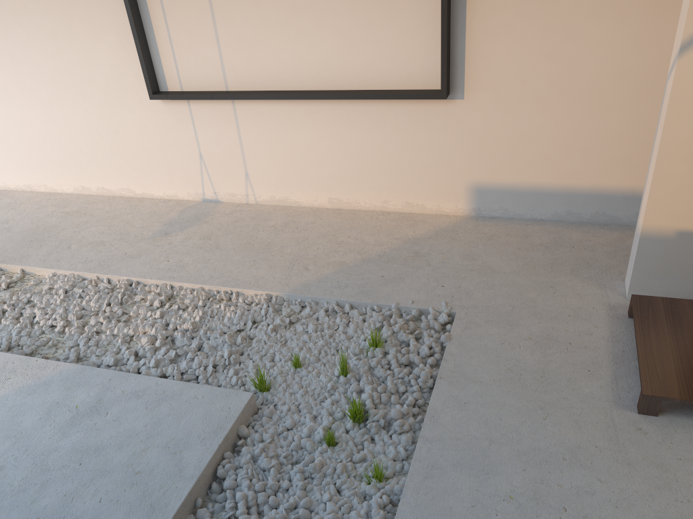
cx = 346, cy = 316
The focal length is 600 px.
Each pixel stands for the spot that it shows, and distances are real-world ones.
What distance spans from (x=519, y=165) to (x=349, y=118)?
3.50 feet

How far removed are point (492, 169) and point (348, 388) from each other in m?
1.79

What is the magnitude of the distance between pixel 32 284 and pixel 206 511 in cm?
227

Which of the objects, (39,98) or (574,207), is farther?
(39,98)

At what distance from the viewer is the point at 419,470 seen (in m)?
2.15

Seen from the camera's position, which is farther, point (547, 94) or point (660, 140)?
point (547, 94)

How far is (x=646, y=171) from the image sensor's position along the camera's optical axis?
333 cm

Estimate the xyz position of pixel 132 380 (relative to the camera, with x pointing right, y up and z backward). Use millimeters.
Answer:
(-935, -285, -2616)

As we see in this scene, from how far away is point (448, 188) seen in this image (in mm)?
3742

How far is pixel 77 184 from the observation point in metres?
4.67

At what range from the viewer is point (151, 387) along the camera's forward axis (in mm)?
2567

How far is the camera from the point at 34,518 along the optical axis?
2040mm

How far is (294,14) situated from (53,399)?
2.45 m

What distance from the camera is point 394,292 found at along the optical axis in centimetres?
313

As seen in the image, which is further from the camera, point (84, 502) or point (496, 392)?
point (496, 392)

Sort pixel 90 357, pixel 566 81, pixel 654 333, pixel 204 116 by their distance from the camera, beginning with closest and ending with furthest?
pixel 654 333
pixel 90 357
pixel 566 81
pixel 204 116

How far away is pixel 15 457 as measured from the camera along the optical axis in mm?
2291

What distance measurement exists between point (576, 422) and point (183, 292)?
2172 mm

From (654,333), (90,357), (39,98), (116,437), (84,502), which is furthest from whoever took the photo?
(39,98)

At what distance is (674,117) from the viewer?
2403mm

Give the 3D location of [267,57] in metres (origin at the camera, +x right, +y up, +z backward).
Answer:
(-0.48, 1.56, -3.61)

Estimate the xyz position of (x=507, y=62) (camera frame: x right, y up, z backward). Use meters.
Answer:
(0.87, 1.37, -3.23)

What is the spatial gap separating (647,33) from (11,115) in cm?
430
